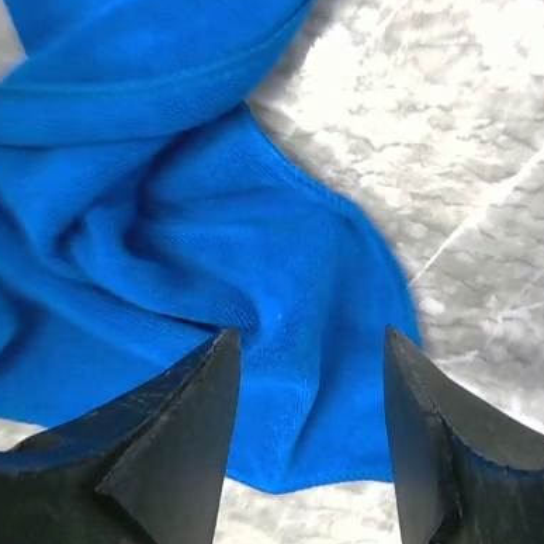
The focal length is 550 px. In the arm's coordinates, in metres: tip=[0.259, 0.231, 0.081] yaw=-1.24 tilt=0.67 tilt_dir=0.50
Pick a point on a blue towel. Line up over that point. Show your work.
Blue towel: at (90, 211)
Going straight down, the gripper lands at: (339, 288)
Error right in the picture ≈ -0.085 m
Error up in the picture ≈ 0.031 m
Picture right, in the arm's axes = (cos(yaw), sin(yaw)) = (cos(-1.24), sin(-1.24)) = (0.325, -0.946)
Picture up, in the arm's axes = (-sin(yaw), cos(yaw)) = (0.946, 0.325)
Move = error right × picture right + error up × picture up = -0.085 × (0.325, -0.946) + 0.031 × (0.946, 0.325) = (0.002, 0.090) m
New position = tip + move = (0.259, 0.231) + (0.002, 0.090) = (0.261, 0.321) m
Distance to move = √(0.002² + 0.090²) = 0.090 m
Lined up before moving (within 0.02 m)? 0.090 ≥ 0.02, so no
